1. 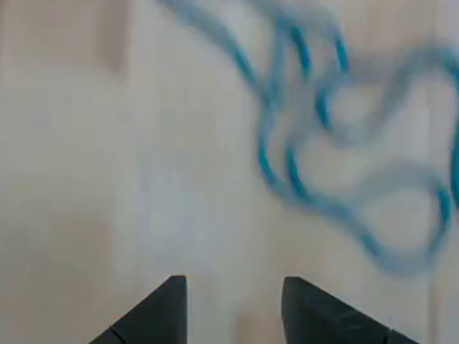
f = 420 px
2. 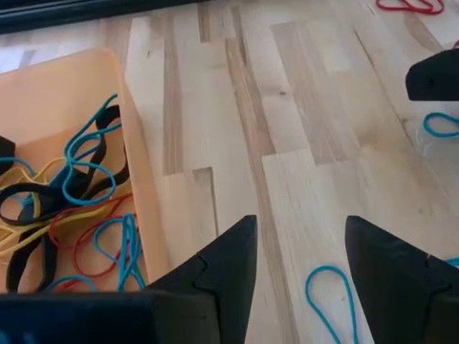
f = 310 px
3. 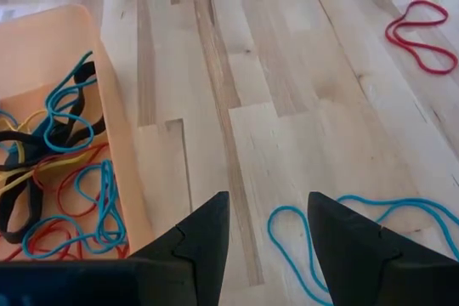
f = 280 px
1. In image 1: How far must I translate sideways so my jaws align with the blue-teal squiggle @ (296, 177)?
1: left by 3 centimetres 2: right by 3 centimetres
2
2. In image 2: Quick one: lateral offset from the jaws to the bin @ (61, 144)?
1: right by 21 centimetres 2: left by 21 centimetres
2
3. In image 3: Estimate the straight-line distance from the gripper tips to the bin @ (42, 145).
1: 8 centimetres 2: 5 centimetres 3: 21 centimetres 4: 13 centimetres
3
